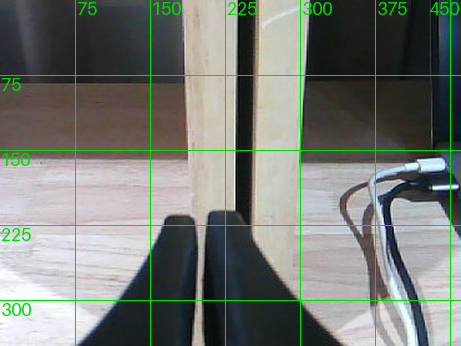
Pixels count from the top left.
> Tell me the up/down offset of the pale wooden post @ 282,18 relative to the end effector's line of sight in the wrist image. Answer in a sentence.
That's 23 millimetres up, gripper frame.
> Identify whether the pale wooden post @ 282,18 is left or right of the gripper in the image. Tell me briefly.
Going by the photo, right.
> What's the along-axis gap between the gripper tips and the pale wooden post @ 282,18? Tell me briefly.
Around 101 millimetres to go.
